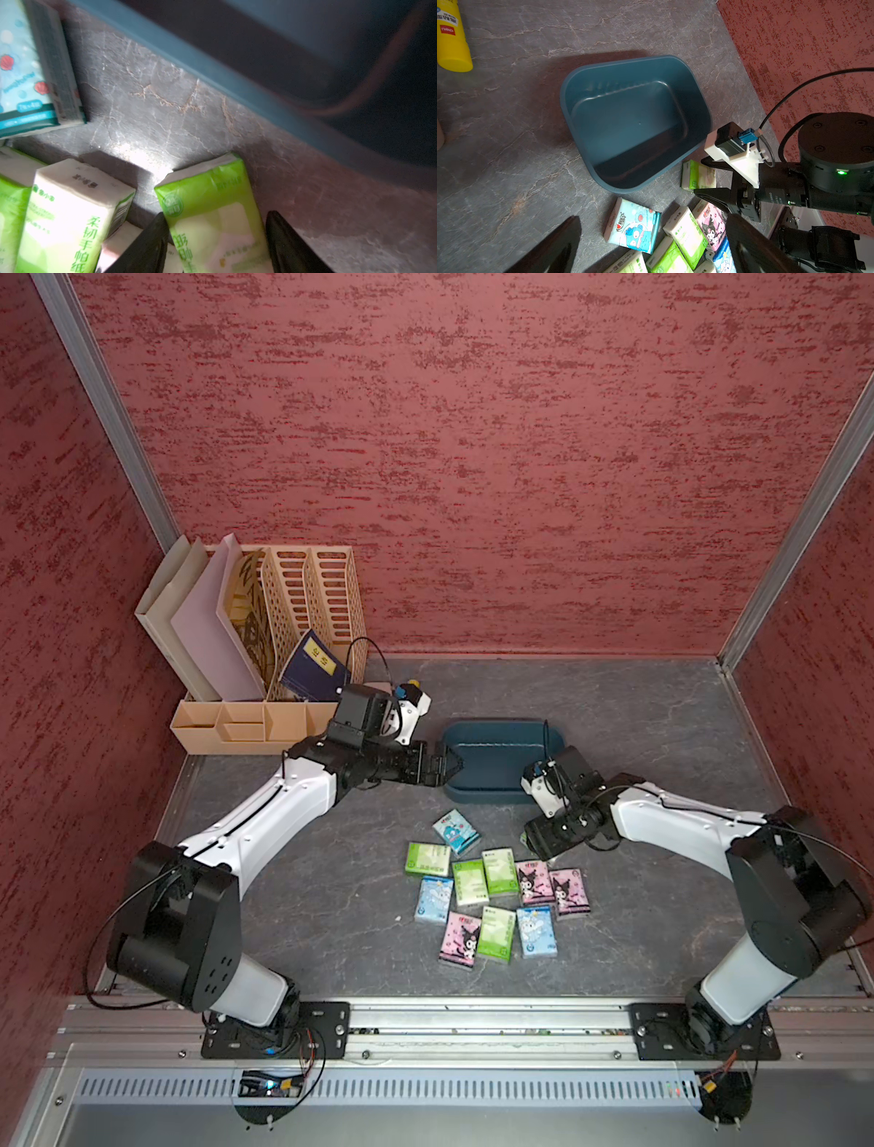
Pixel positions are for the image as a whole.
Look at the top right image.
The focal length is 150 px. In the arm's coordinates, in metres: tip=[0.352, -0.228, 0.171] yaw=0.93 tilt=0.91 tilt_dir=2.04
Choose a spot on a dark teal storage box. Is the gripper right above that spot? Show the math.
Dark teal storage box: pixel (625, 77)
Where the gripper would land: (599, 203)
Offset right in the picture ≈ 0.018 m
Offset up in the picture ≈ 0.192 m
Picture right, in the arm's axes = (cos(yaw), sin(yaw)) = (cos(0.93), sin(0.93)) = (0.598, 0.802)
Picture up, in the arm's axes = (-sin(yaw), cos(yaw)) = (-0.802, 0.598)
Move = offset right × picture right + offset up × picture up = 0.018 × (0.598, 0.802) + 0.192 × (-0.802, 0.598) = (-0.143, 0.129) m
New position = tip + move = (0.352, -0.228) + (-0.143, 0.129) = (0.209, -0.099) m
Distance to move = √((-0.143)² + 0.129²) = 0.193 m
Lined up (within 0.02 m)? 0.193 ≥ 0.02, so no
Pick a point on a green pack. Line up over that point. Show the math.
Green pack: pixel (695, 174)
Where the gripper would land: (599, 203)
Offset right in the picture ≈ 0.170 m
Offset up in the picture ≈ 0.043 m
Picture right, in the arm's axes = (cos(yaw), sin(yaw)) = (cos(0.93), sin(0.93)) = (0.598, 0.802)
Picture up, in the arm's axes = (-sin(yaw), cos(yaw)) = (-0.802, 0.598)
Move = offset right × picture right + offset up × picture up = 0.170 × (0.598, 0.802) + 0.043 × (-0.802, 0.598) = (0.067, 0.162) m
New position = tip + move = (0.352, -0.228) + (0.067, 0.162) = (0.419, -0.066) m
Distance to move = √(0.067² + 0.162²) = 0.175 m
Lined up before moving (within 0.02 m)? 0.175 ≥ 0.02, so no
